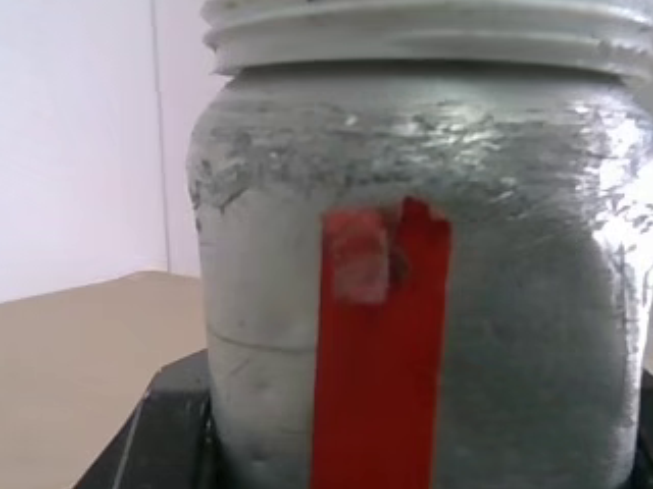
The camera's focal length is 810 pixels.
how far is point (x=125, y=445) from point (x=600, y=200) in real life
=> Point (x=600, y=200) and point (x=125, y=445) are 0.045 metres apart.
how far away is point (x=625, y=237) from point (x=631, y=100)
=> Taking depth into account, point (x=631, y=100) and point (x=625, y=237) are 0.012 metres apart.
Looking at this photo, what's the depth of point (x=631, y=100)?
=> Along the camera's viewing axis, point (x=631, y=100) is 0.068 metres out.
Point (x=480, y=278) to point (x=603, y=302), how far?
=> Measured point to point, point (x=480, y=278) and point (x=603, y=302) are 0.010 metres apart.
